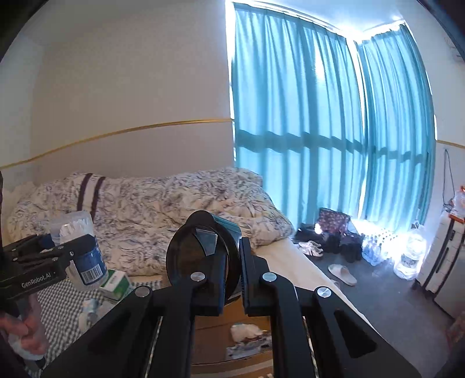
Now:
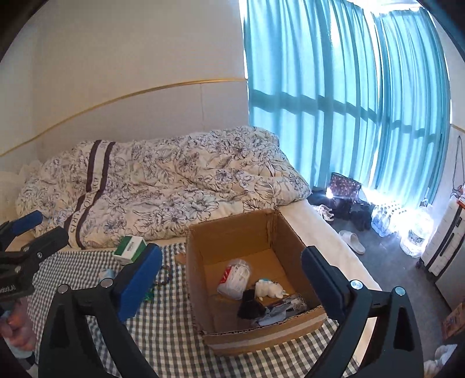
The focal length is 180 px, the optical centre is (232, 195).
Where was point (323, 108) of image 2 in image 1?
[309, 144]
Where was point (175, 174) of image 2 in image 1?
[160, 214]
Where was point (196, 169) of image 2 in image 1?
[179, 210]
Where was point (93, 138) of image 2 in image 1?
[85, 169]
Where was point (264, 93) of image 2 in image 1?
[250, 133]
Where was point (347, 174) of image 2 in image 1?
[336, 208]
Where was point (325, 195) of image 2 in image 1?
[313, 231]
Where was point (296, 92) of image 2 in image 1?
[282, 130]
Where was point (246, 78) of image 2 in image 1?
[232, 119]
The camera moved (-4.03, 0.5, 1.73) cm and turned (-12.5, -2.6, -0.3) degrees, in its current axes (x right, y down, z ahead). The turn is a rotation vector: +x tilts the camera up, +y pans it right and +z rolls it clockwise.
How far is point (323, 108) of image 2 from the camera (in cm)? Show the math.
In image 1: (309, 144)
Lens distortion: too large to triangulate
Depth ≈ 130.4 cm
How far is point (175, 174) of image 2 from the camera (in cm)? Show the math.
In image 1: (160, 214)
Lens distortion: small
With the camera's turn undone = (160, 214) rotated by (12.5, 2.6, 0.3) degrees = (169, 174)
Parallax in x = 169 - 175 = -6 px, too small to triangulate
Depth ≈ 79.1 cm
